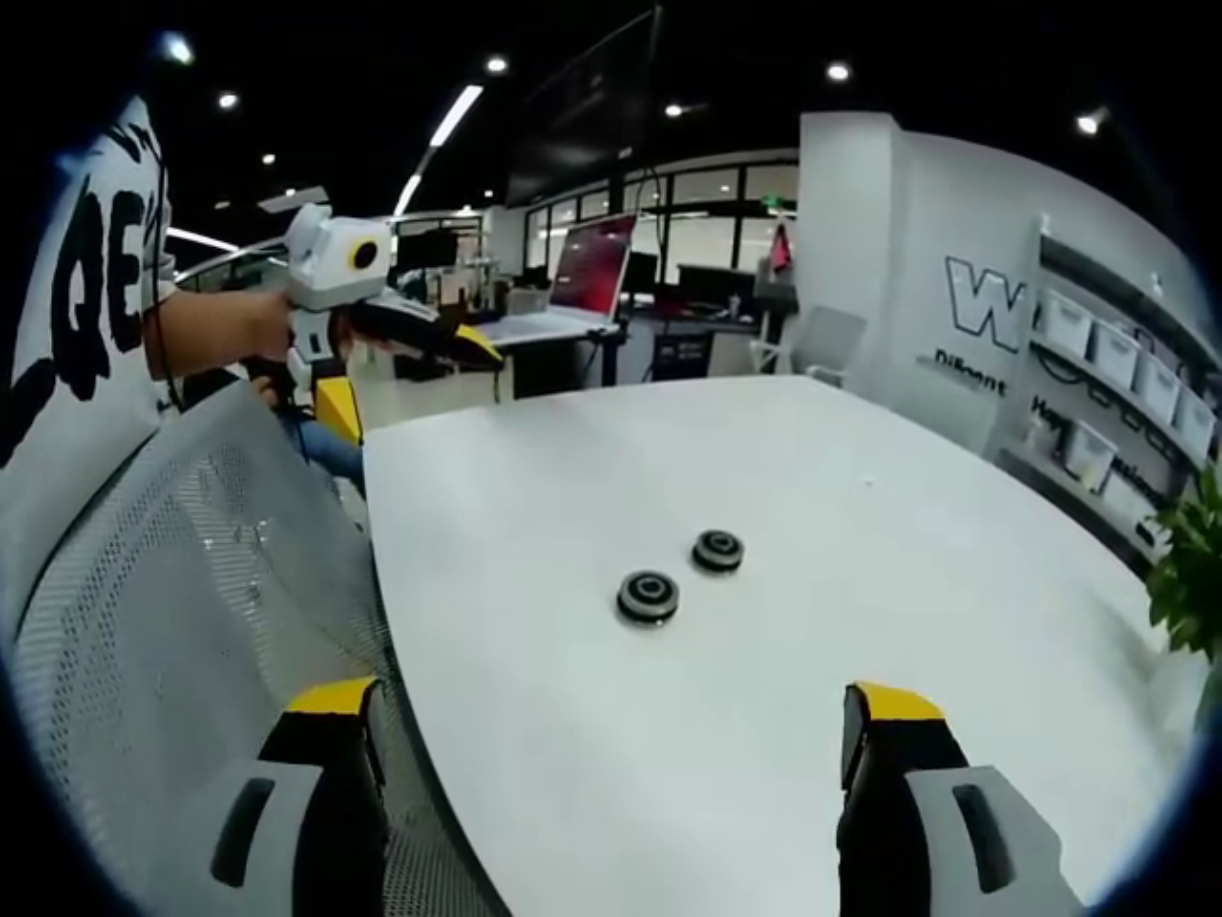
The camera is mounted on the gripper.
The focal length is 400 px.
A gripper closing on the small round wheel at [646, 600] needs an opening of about 0.04 meters.
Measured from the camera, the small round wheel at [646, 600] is 0.27 meters away.
